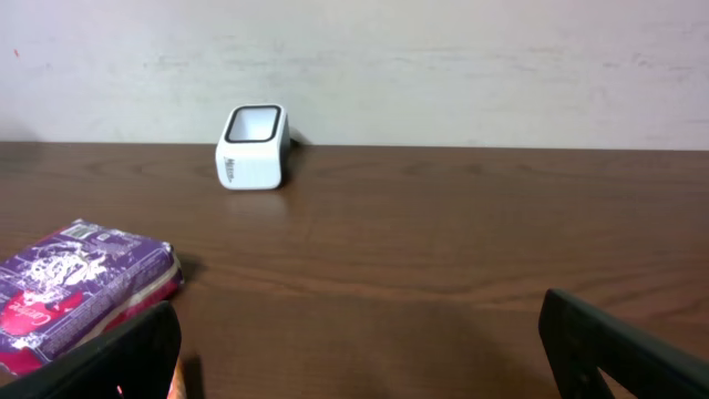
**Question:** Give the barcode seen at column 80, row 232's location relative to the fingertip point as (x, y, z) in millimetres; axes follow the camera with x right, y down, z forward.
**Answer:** [-252, -3, 237]

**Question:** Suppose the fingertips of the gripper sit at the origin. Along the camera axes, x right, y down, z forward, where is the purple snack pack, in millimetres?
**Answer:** [-200, 23, 185]

